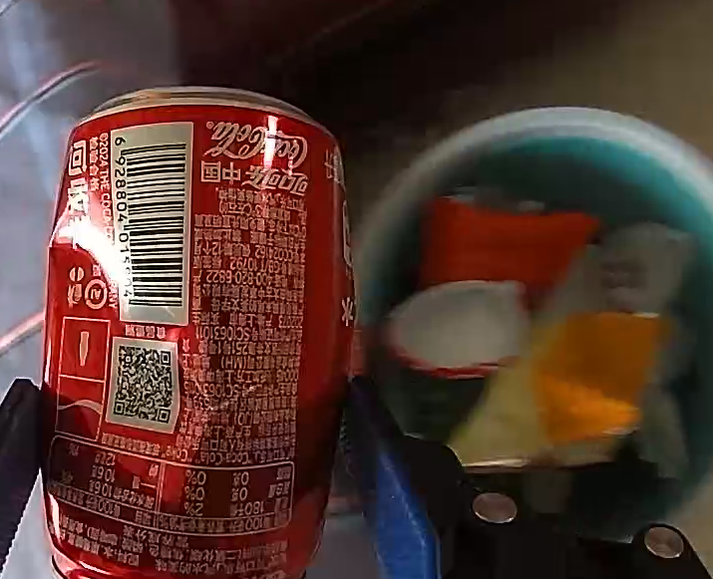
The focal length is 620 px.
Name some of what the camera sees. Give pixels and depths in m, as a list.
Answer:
- dented red cola can (193, 353): 0.094 m

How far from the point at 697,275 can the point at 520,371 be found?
0.436 ft

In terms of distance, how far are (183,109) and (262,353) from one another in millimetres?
42

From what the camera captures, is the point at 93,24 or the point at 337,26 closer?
the point at 93,24

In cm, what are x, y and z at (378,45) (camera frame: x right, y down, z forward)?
(3.0, -24.1, 58.2)

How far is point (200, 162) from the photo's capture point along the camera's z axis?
95mm

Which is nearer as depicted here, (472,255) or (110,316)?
(110,316)

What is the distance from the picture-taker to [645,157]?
0.298 metres

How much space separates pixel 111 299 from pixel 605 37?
0.862 metres

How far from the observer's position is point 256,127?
9.8 cm

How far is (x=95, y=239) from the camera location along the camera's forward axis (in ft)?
0.321

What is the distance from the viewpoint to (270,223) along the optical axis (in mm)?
99

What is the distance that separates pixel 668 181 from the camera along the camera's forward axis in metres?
0.298

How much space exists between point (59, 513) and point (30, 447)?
0.54 inches

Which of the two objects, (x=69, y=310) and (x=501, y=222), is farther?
(x=501, y=222)

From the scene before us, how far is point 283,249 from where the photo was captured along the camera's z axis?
0.101 m

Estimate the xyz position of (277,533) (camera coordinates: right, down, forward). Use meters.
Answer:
(-0.012, 0.043, 0.101)

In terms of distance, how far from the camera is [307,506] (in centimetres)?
10.6
